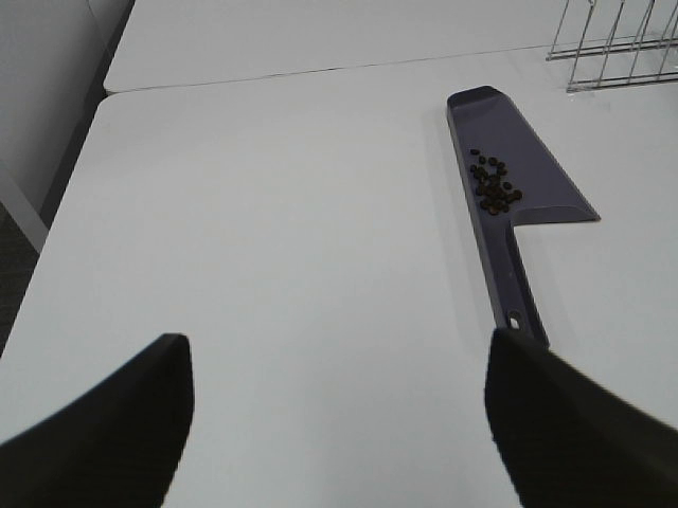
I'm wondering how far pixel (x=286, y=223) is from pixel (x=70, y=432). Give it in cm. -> 42.4 centimeters
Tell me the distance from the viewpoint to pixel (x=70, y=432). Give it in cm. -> 7.8 centimeters
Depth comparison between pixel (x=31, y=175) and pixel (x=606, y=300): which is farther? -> Pixel (x=31, y=175)
